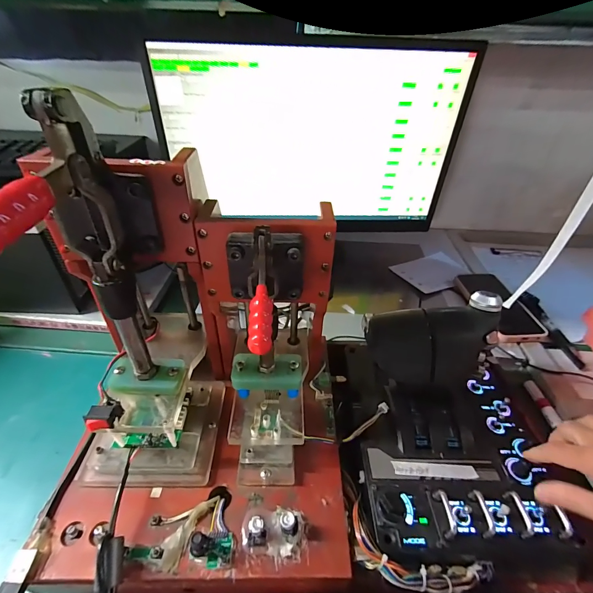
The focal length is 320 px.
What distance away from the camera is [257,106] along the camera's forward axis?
521 millimetres

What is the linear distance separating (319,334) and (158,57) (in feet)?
1.499

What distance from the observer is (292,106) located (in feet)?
1.734

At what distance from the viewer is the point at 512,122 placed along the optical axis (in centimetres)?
70.7

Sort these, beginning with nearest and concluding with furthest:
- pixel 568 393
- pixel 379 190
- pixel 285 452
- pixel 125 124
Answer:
1. pixel 285 452
2. pixel 568 393
3. pixel 379 190
4. pixel 125 124

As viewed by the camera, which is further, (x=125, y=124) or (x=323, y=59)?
(x=125, y=124)

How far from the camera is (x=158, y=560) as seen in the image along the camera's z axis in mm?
241

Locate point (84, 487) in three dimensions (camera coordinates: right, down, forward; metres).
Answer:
(-0.183, 0.165, 0.281)

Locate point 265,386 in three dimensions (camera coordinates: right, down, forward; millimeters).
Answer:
(-26, 75, 273)

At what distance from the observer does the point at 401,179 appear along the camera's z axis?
0.597m

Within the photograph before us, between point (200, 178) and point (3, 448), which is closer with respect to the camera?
point (200, 178)

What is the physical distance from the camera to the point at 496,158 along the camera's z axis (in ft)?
2.447

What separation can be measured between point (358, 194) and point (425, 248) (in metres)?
0.238

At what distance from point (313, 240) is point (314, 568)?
0.815 feet

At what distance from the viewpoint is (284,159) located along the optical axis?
0.580 meters

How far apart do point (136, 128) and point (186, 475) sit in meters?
0.742

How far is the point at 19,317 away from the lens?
0.540 m

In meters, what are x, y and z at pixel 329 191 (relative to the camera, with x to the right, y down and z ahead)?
(0.062, -0.197, 0.613)

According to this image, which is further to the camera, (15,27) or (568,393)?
(15,27)

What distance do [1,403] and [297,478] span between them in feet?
1.326

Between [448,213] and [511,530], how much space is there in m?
0.722

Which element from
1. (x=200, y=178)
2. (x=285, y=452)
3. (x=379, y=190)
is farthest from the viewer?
(x=379, y=190)

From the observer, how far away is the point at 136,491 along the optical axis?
0.274 meters
